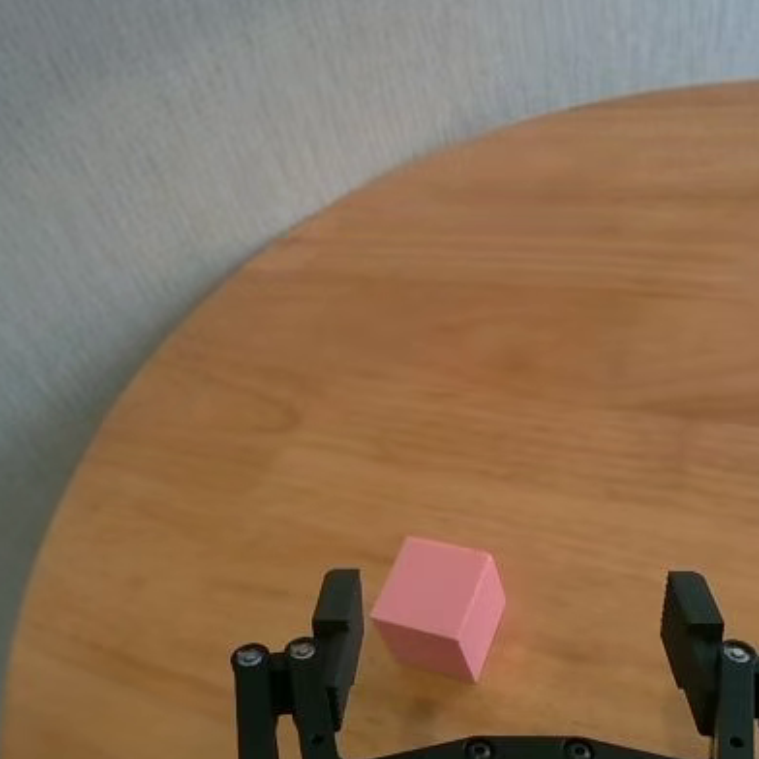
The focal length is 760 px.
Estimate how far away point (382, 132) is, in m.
0.492
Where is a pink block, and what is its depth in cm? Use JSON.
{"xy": [440, 607], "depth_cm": 22.9}
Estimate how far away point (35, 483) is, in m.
0.442
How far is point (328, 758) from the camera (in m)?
0.121
